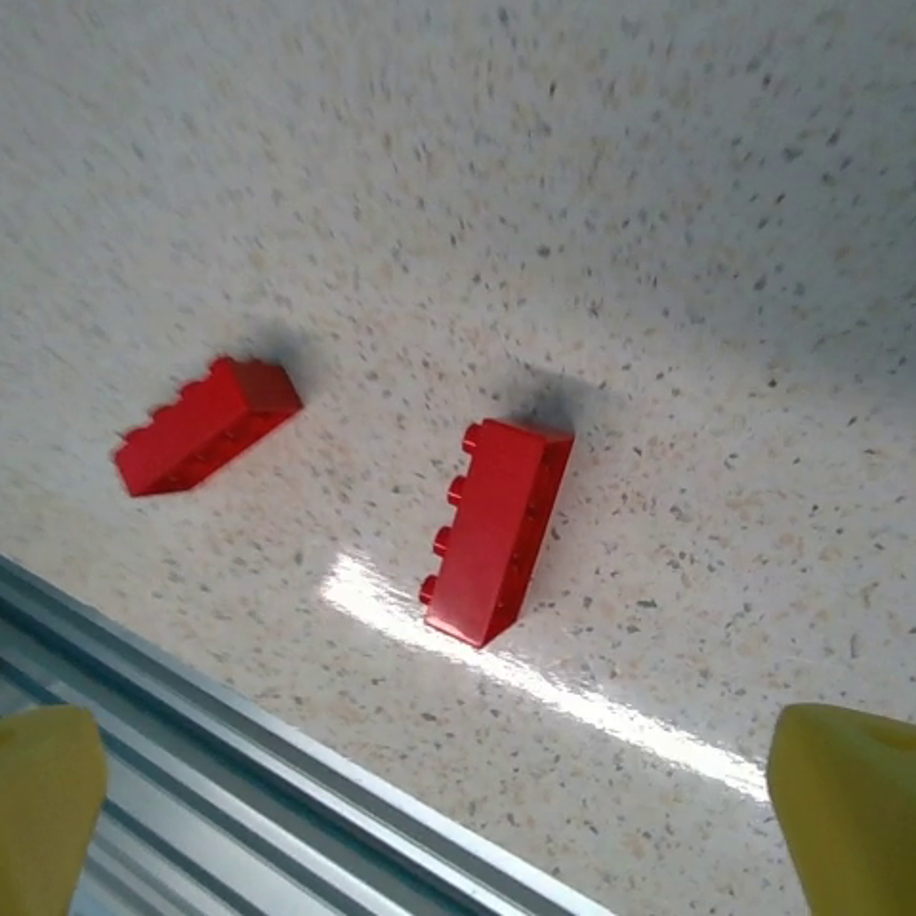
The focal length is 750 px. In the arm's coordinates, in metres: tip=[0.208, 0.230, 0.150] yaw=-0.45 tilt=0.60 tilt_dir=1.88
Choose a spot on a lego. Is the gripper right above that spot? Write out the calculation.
Lego: pixel (502, 500)
Going straight down, the gripper lands at: (636, 564)
Error right in the picture ≈ -0.031 m
Error up in the picture ≈ 0.021 m
Picture right, in the arm's axes = (cos(yaw), sin(yaw)) = (cos(-0.45), sin(-0.45)) = (0.900, -0.435)
Picture up, in the arm's axes = (-sin(yaw), cos(yaw)) = (0.435, 0.900)
Move = error right × picture right + error up × picture up = -0.031 × (0.900, -0.435) + 0.021 × (0.435, 0.900) = (-0.019, 0.032) m
Target = tip + move = (0.208, 0.230) + (-0.019, 0.032) = (0.189, 0.262) m
Distance to move = √((-0.019)² + 0.032²) = 0.037 m
Lined up (within 0.02 m)? 0.037 ≥ 0.02, so no
